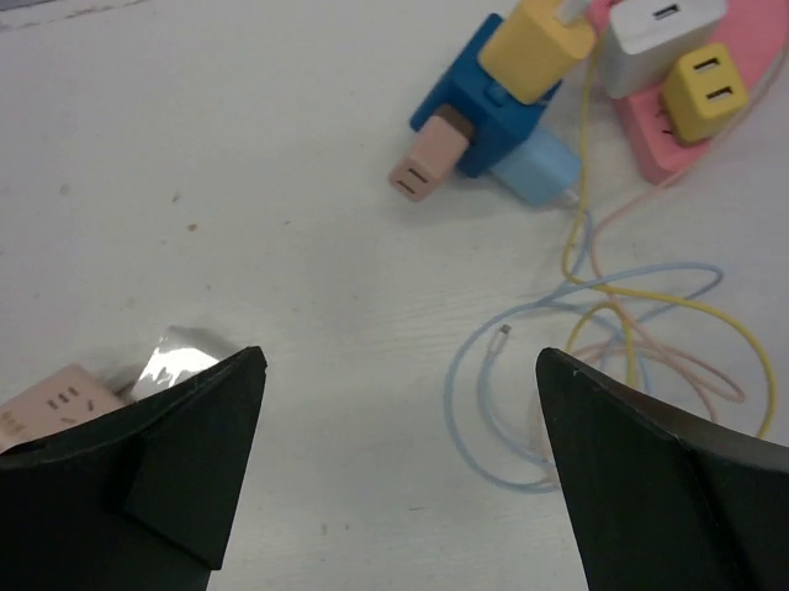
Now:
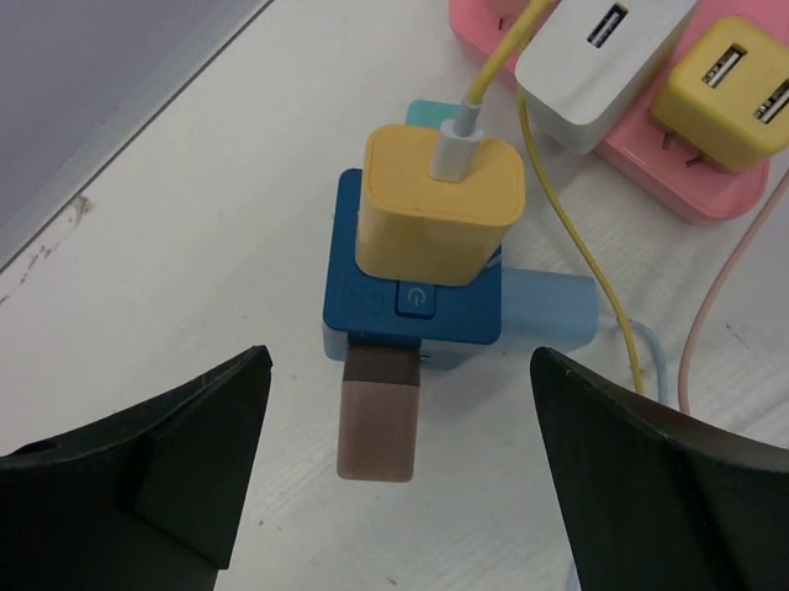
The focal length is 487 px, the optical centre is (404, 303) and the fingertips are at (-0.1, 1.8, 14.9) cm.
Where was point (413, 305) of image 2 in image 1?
[494, 94]
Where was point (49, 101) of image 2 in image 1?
out of view
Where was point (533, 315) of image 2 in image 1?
[539, 154]
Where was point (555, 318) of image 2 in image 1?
[549, 163]
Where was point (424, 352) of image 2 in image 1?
[478, 134]
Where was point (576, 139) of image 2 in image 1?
[616, 75]
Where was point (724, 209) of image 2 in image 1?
[669, 166]
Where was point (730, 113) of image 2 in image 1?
[695, 91]
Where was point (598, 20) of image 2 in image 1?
[662, 8]
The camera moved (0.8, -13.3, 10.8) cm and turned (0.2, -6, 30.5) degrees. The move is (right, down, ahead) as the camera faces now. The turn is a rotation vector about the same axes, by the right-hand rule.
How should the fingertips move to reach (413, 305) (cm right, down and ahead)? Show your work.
In image 1: (494, 94)
Lens distortion: small
With the camera's turn undone = (494, 94) rotated by (-0.2, 6, -30.5) degrees = (424, 63)
Parallax in y = 63 − 305 = -242 px
Pixels from centre = 63 − 303 = -240 px
Depth = (focal length × move down − pixels from centre × move ahead) / parallax = (487 × (-13.3) − (-240) × 10.8) / (-242) = (-6477.1 − (-2592)) / (-242) = -3885.1 / (-242) = 16.1 cm
Right of the camera = (x − centre x) × depth / focal length = (413 − 404) × 16.1 / 487 = 0.3 cm
Down from the camera = (y − centre y) × depth / focal length = (305 − 303) × 16.1 / 487 = 0.1 cm
From the fingertips = (right, down, depth) − fingertips = (0.3, 0.1, 16.1) − (-0.1, 1.8, 14.9) = (0.4, -1.7, 1.2) cm
Would the fingertips close on that exact spot? no
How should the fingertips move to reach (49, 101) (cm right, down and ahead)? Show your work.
In image 1: out of view, so can't triangulate
Estimated depth ≈ 26.4 cm
Right of the camera ≈ -19.5 cm
Down from the camera ≈ -11.1 cm
From the fingertips = (right, down, depth) − fingertips = (-19.5, -11.1, 26.4) − (-0.1, 1.8, 14.9) = (-19.4, -12.9, 11.5) cm
Would the fingertips close on that exact spot? no
